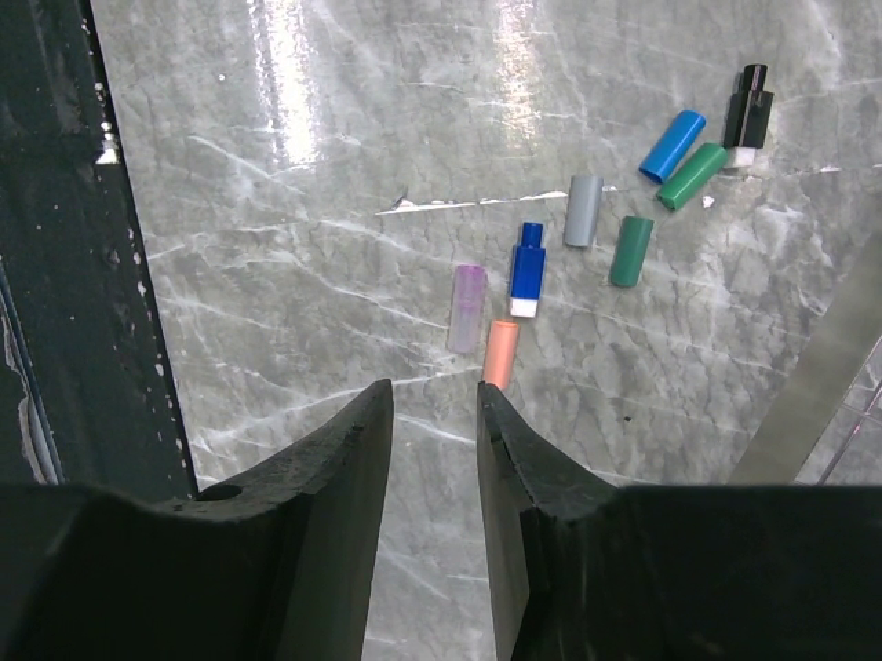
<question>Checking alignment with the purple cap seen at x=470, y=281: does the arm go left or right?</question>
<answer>I'd say right.</answer>
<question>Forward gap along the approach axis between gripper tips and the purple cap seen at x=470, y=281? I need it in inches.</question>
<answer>It's 3.6 in.</answer>
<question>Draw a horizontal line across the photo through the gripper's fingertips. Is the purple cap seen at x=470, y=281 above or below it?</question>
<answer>The purple cap seen at x=470, y=281 appears above the gripper's fingertips in the photo.</answer>
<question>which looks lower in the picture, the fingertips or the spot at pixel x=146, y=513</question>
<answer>In the picture, the spot at pixel x=146, y=513 appears lower than the fingertips.</answer>
